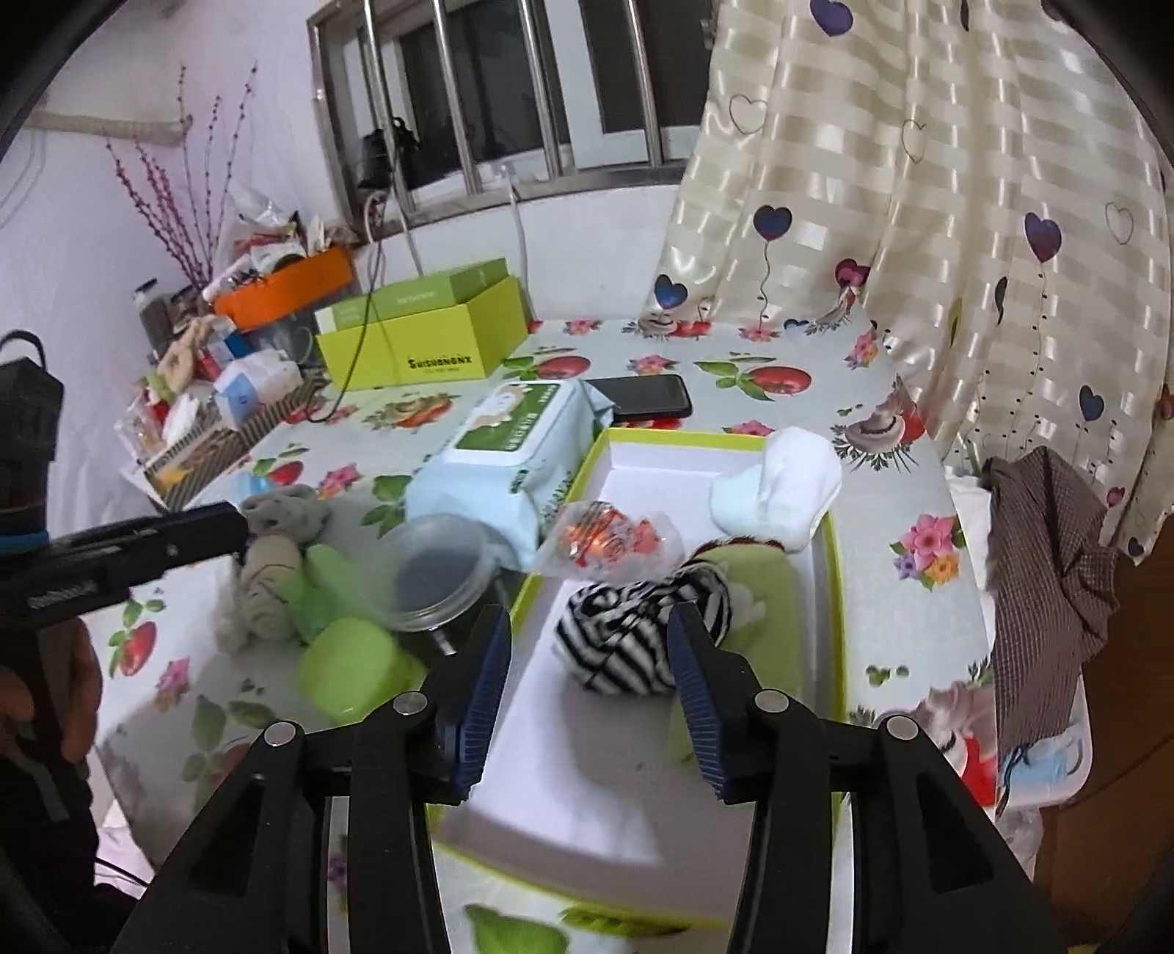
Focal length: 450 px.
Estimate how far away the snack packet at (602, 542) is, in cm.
26.1
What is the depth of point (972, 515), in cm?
39.1
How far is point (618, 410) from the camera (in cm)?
39.4
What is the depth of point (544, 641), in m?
0.23
